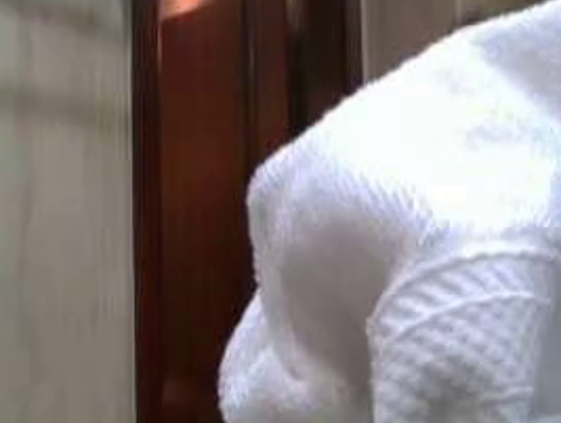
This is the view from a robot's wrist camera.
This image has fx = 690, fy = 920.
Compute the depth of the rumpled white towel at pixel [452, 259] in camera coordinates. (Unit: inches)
6.3 in
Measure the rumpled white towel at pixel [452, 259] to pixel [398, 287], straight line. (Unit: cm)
1.5 cm
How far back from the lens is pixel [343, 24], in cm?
190.3 cm
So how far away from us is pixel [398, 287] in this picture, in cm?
16.5 cm
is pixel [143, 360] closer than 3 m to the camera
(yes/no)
yes
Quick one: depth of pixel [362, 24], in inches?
78.2 in
